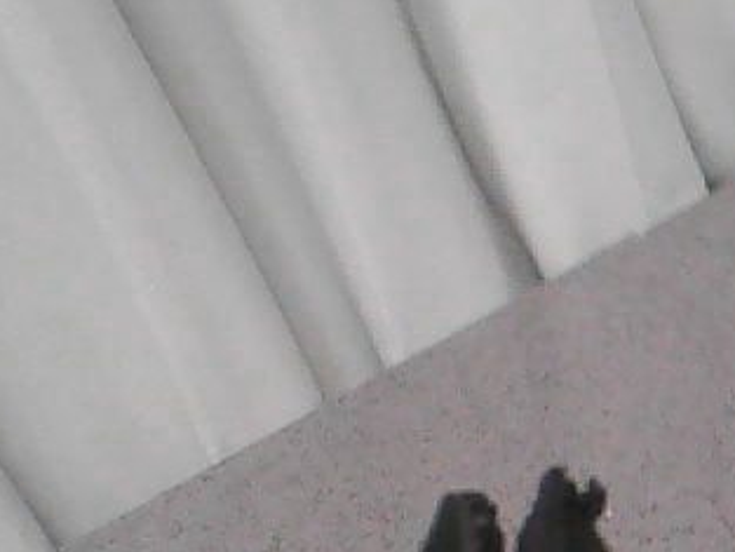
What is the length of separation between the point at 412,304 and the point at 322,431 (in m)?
0.088

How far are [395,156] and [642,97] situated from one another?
0.161 m

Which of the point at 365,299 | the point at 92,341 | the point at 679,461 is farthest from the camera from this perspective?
the point at 365,299

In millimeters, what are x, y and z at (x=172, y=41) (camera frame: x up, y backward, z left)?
(118, -594, 96)

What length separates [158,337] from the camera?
60.4 centimetres

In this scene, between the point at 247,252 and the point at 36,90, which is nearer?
the point at 36,90

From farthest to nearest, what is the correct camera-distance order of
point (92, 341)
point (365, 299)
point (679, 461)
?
point (365, 299), point (92, 341), point (679, 461)

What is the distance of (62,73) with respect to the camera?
21.10 inches

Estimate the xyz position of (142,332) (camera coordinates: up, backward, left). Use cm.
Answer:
(-2.8, -60.3, 11.2)

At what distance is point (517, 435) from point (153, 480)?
20.3cm

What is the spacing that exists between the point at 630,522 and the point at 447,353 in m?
0.190

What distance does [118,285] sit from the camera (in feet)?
1.932

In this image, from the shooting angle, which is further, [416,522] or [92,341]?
[92,341]

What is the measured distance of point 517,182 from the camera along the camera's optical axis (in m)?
0.685

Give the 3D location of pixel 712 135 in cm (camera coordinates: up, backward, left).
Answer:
(9.7, -77.0, -23.6)

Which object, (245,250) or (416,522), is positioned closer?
(416,522)

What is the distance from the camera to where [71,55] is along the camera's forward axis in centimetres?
53.7

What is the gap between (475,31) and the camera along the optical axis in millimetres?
642

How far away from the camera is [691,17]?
729 millimetres

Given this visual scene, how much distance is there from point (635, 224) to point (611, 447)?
204 millimetres

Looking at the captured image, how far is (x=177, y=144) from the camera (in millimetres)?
585

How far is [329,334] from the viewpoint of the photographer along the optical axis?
67.6 cm

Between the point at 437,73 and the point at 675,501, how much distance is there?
0.286 metres
